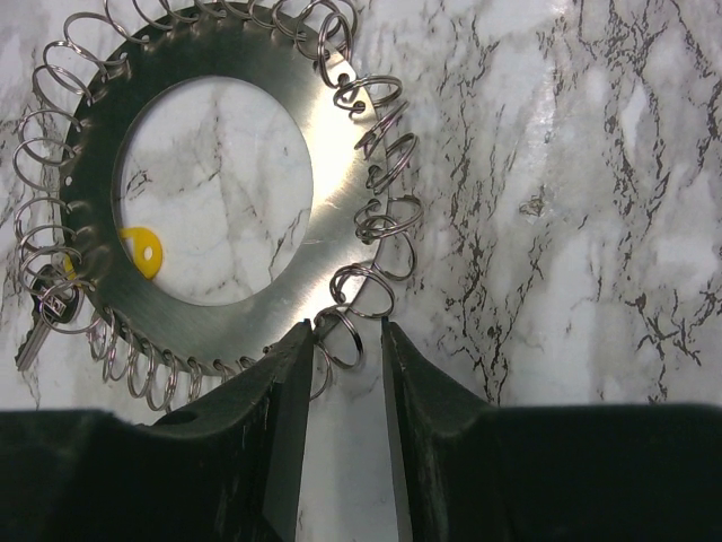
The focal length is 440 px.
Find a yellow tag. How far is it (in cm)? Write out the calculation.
Position in the image: (147, 245)
Opposite edges: (134, 228), (157, 273)
Span in the image = √((157 − 134)² + (273 − 228)²) = 51 px
Real span ≈ 2.1 cm
Depth = focal length × real span / span in the image = 440 × 2.1 / 51 = 18.1 cm
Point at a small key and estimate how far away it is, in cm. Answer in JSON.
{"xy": [61, 309], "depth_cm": 19.2}
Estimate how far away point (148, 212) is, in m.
0.178
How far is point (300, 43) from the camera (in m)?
0.157
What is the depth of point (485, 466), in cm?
3.6
